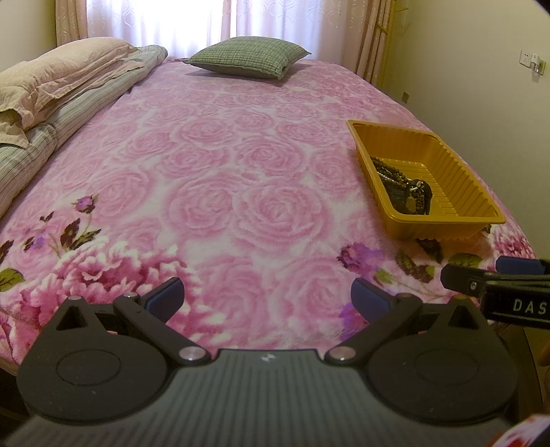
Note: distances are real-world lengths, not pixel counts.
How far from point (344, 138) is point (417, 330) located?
49.6cm

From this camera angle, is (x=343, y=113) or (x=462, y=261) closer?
(x=462, y=261)

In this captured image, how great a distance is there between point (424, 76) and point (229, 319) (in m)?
2.094

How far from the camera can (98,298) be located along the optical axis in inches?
8.19

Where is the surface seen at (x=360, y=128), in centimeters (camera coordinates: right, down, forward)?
(17.0, -16.6, 43.4)

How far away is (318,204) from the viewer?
0.345m

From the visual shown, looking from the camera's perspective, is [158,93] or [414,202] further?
[158,93]

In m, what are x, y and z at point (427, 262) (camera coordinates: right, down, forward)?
(0.200, 0.057, 0.274)

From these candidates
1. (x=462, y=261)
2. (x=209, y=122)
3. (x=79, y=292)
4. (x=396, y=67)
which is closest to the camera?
(x=79, y=292)

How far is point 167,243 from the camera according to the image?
272mm

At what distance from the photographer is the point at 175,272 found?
245 millimetres

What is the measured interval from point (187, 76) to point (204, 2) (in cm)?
103.1

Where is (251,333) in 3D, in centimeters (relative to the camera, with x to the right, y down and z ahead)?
(-1.4, 9.9, 20.5)

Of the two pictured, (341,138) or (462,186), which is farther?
(341,138)

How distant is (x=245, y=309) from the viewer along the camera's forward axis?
222 millimetres

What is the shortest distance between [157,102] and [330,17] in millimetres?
1620

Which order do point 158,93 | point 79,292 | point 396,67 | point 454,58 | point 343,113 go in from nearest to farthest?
point 79,292, point 343,113, point 158,93, point 454,58, point 396,67

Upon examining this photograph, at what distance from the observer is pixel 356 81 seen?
0.938 m

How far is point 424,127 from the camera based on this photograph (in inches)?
24.89

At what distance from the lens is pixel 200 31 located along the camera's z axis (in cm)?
144.9

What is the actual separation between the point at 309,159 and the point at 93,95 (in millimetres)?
619

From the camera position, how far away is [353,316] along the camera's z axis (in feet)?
0.728

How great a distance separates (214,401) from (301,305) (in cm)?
19.6
